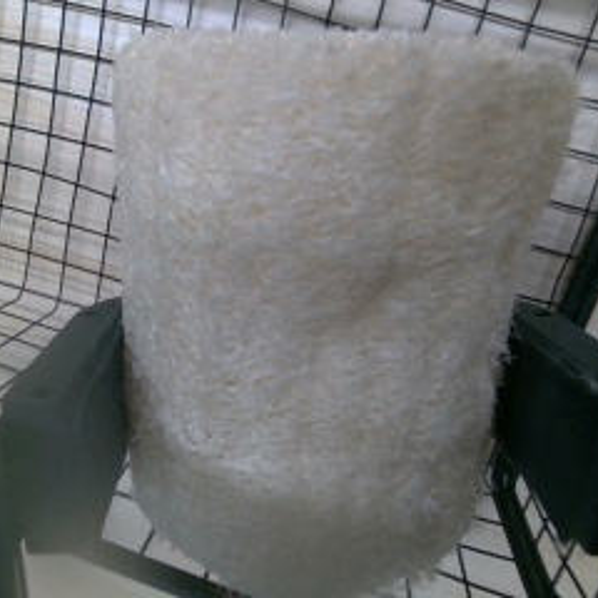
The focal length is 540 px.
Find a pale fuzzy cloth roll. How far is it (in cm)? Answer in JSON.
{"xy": [340, 158], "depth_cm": 5.7}
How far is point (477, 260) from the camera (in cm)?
6.4
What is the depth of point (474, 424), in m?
0.08
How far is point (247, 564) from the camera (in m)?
0.08
